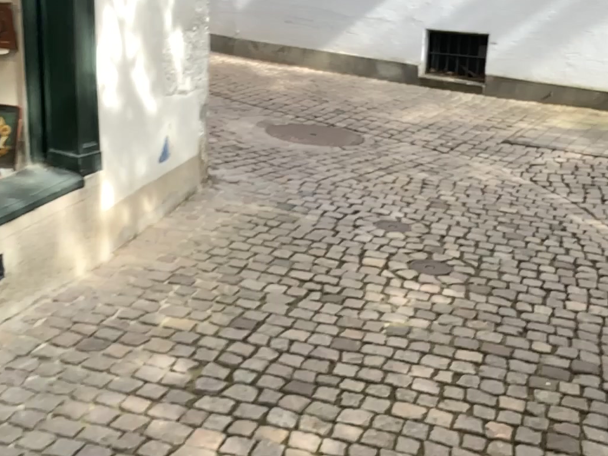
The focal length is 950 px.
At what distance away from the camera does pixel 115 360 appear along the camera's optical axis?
3.18m

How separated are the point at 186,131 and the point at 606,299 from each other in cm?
229

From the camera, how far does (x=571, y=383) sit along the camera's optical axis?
330 centimetres

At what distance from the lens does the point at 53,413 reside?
2800mm

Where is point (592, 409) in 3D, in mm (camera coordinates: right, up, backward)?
(959, -604, -3119)

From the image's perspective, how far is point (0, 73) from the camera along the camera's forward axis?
3.76m

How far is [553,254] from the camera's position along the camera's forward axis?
184 inches

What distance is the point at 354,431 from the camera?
2843 millimetres

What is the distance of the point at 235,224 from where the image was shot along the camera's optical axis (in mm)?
4706

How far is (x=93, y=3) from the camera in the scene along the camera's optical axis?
12.4ft

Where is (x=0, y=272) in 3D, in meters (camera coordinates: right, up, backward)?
(-1.05, -0.15, -3.30)

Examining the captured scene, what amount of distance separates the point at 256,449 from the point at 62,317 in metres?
1.13

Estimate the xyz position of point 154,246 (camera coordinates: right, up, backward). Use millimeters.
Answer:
(-674, -83, -4318)

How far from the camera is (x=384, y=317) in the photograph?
148 inches
